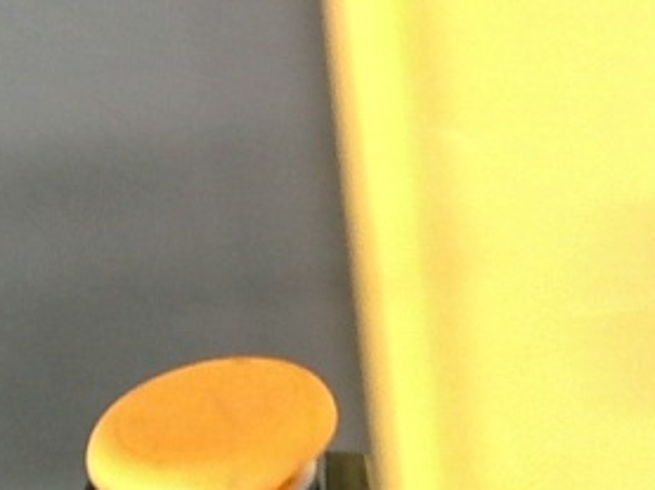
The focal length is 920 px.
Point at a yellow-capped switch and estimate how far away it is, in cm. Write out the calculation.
Position in the image: (213, 439)
Edges: (91, 478), (337, 408)
Apparent size = √((337 - 91)² + (478 - 408)²) = 256 px
Actual size ≈ 4.0 cm
Distance = focal length × actual size / apparent size = 920 × 4.0 / 256 = 14.4 cm
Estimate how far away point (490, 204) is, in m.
0.352
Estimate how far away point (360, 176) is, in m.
0.329
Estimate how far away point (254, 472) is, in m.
0.134
